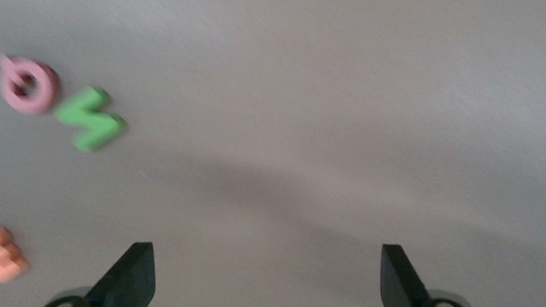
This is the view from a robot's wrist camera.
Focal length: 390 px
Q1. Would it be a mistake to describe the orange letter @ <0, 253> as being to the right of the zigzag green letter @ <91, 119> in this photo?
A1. Yes.

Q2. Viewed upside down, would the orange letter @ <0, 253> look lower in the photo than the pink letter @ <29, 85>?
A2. No.

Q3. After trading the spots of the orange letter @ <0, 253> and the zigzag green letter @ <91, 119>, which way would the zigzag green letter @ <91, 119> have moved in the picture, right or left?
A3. Left.

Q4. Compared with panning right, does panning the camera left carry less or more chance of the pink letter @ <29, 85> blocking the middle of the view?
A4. More.

